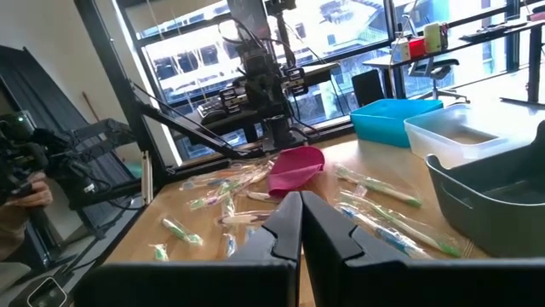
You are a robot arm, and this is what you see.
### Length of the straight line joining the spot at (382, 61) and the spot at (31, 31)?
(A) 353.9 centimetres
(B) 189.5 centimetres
A

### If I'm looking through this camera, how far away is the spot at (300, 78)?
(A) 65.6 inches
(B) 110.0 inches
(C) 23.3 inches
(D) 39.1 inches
C

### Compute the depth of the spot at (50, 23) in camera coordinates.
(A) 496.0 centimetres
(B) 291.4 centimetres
B

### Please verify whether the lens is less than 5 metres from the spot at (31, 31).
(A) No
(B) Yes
B

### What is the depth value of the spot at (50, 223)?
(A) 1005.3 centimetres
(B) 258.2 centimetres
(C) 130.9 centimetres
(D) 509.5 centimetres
B

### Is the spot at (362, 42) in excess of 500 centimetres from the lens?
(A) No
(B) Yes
A

